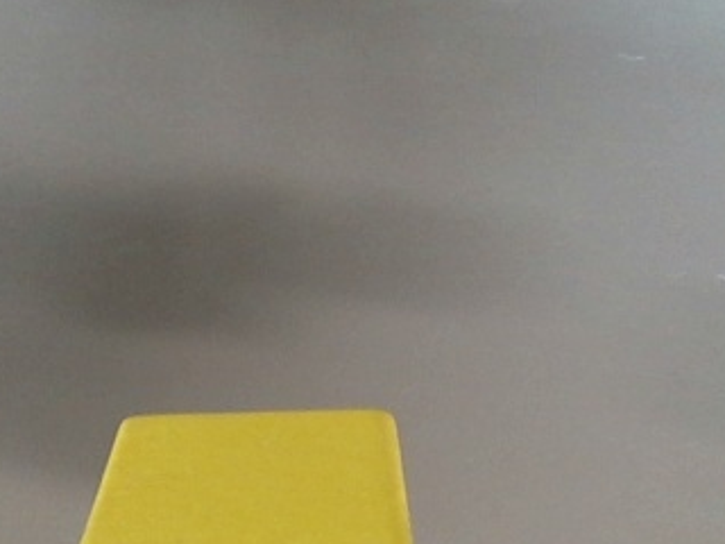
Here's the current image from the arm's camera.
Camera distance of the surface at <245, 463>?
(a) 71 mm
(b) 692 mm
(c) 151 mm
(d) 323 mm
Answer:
(c)
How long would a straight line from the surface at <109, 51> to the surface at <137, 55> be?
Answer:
10 mm
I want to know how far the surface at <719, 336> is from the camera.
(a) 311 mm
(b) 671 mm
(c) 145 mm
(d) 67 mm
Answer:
(a)
